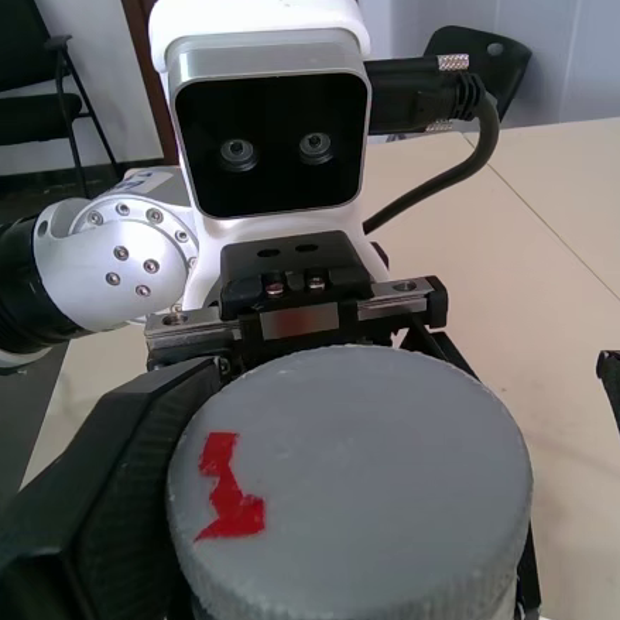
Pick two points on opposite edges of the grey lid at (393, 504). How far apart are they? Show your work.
Physical size ~ 4.4 cm
Edge pixels: (167, 504), (530, 504)
Apparent size = 530 - 167 = 363 px
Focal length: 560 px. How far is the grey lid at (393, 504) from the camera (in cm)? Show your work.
Distance from the camera = focal length * physical size / apparent size = 560 * 4.4 / 363 = 6.8 cm
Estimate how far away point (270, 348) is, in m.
0.139
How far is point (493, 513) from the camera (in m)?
0.066
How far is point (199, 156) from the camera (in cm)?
12.4
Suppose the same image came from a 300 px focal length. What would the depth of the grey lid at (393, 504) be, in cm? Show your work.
Distance from the camera = focal length * physical size / apparent size = 300 * 4.4 / 363 = 3.6 cm
